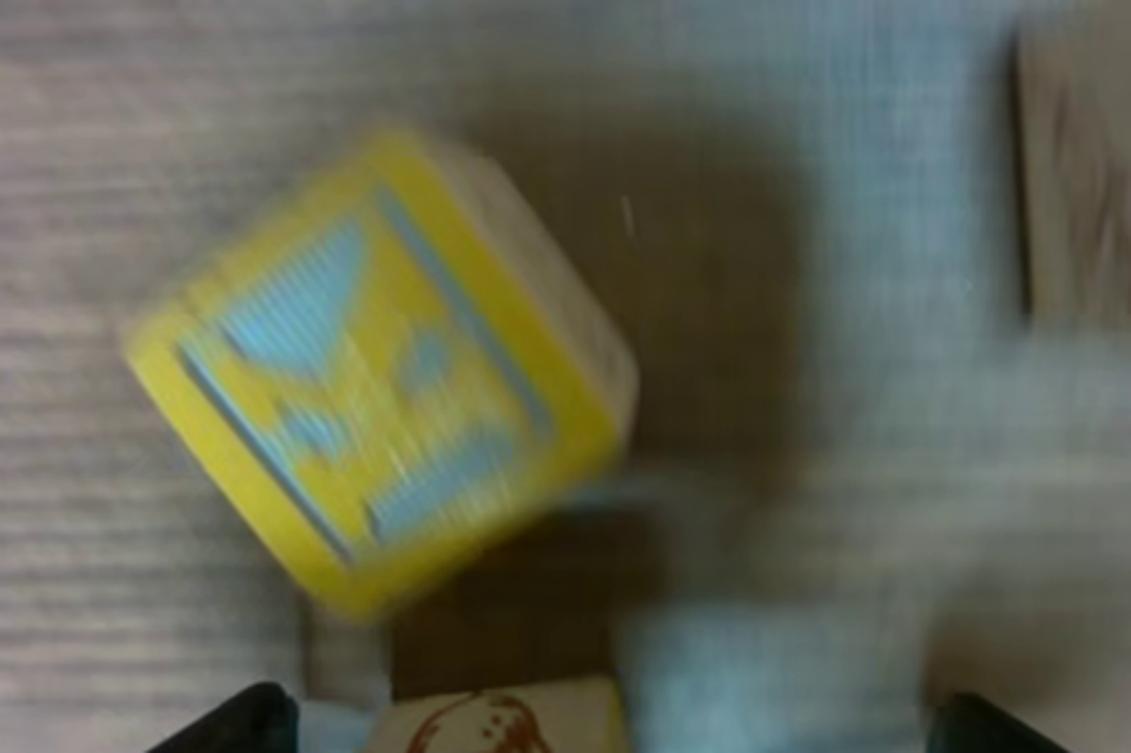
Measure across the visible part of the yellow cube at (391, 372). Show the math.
Physical size ~ 3.1 cm
Endpoints: (270, 211), (509, 528)
Size in pixels = sqrt((509 - 270)**2 + (528 - 211)**2) = 397 px
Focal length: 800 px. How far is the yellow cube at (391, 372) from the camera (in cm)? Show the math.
Distance from the camera = focal length * physical size / size in pixels = 800 * 3.1 / 397 = 6.2 cm
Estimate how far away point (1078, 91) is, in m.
0.07
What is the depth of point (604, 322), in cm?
8.8
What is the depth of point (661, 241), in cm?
8.8
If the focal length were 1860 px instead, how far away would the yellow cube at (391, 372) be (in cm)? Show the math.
Distance from the camera = focal length * physical size / size in pixels = 1860 * 3.1 / 397 = 14.5 cm
